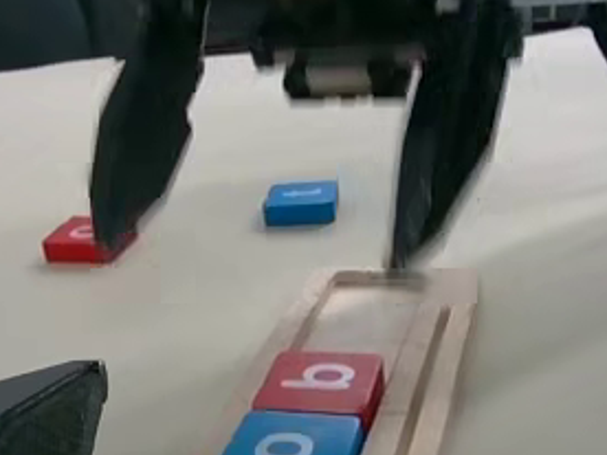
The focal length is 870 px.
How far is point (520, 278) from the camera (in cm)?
29.6
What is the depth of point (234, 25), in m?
0.225
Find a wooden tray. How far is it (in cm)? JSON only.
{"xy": [436, 387], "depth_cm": 22.5}
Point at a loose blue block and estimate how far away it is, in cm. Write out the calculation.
Location: (298, 205)
Endpoints: (262, 206), (336, 202)
Span in pixels = sqrt((336 - 262)^2 + (206 - 202)^2) = 74 px
Real span: about 3.1 cm
Distance = focal length * real span / span in pixels = 870 * 3.1 / 74 = 36.4 cm
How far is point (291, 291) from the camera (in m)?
0.299
